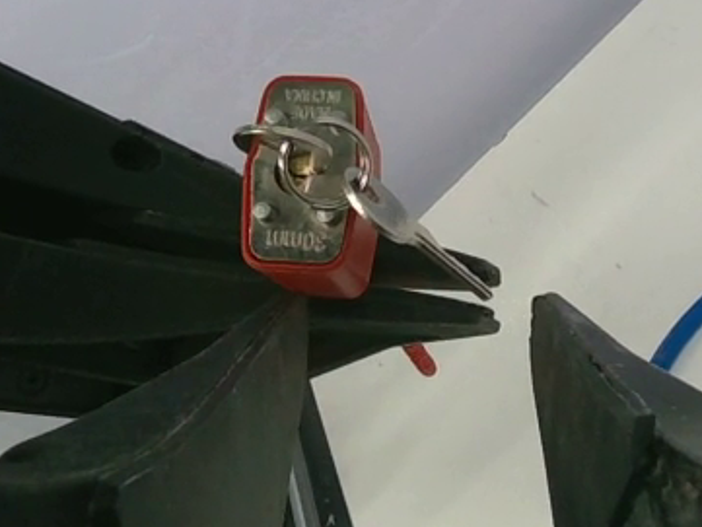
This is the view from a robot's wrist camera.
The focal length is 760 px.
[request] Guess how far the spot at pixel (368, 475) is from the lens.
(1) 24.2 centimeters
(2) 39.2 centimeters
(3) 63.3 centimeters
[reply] 3
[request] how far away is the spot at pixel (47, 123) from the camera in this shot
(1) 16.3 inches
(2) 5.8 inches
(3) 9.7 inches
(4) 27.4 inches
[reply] 2
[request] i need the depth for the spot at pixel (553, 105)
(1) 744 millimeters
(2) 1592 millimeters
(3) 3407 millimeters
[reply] 1
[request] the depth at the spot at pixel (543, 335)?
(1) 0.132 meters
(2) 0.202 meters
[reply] 1
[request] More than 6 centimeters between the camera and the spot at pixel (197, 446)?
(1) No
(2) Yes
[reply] 2
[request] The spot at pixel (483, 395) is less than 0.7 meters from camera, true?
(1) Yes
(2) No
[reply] 1
